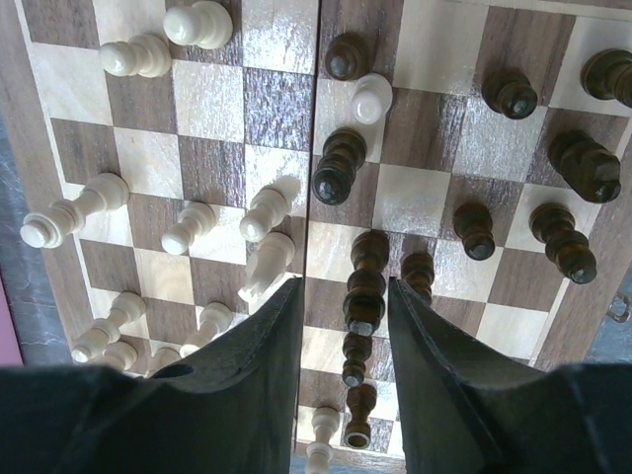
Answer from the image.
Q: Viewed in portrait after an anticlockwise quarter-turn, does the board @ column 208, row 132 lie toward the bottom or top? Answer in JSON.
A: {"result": "bottom"}
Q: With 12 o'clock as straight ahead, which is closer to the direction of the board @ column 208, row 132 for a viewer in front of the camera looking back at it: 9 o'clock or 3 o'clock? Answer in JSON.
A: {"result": "3 o'clock"}
